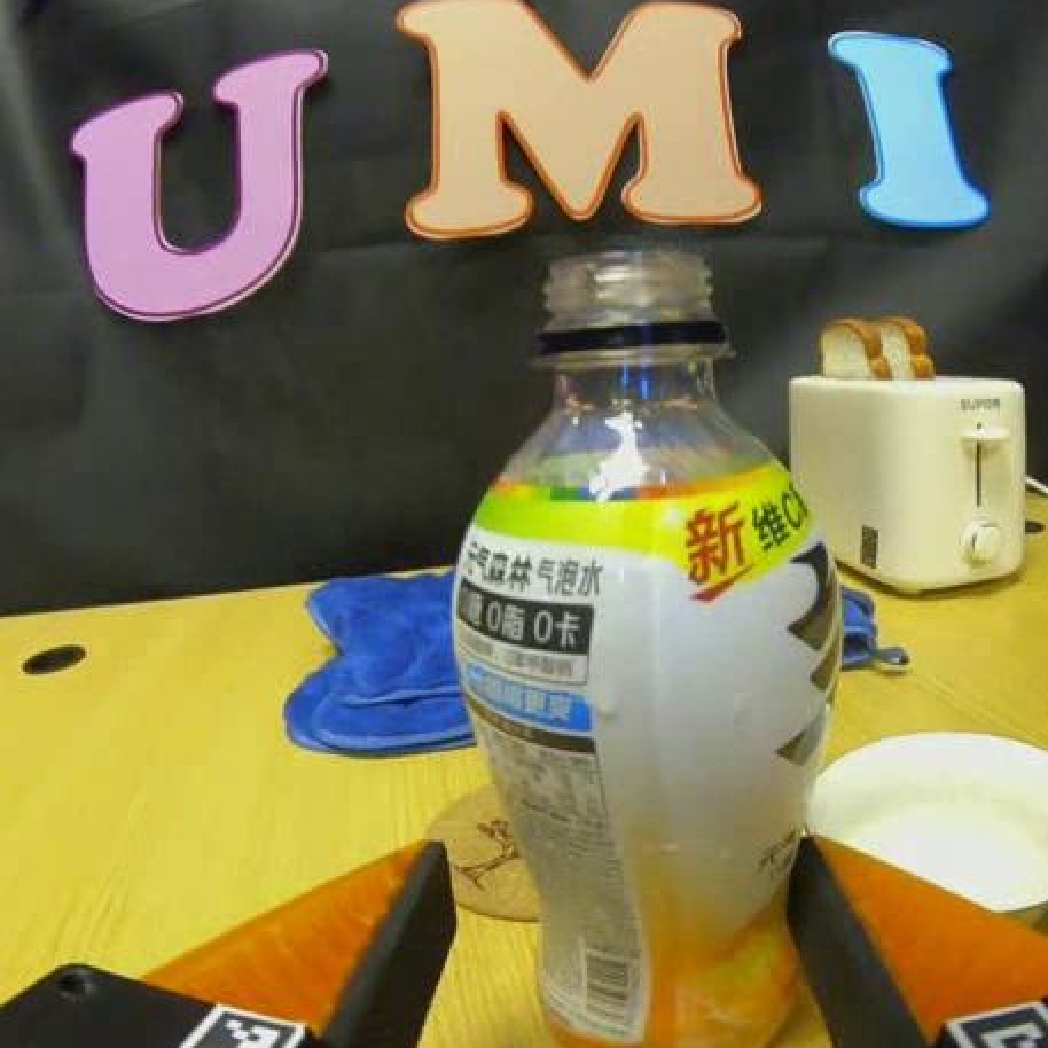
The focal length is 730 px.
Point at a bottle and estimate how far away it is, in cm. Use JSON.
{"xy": [645, 712], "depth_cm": 9.3}
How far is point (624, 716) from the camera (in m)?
0.094
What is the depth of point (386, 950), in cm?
9.3
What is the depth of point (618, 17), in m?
0.590
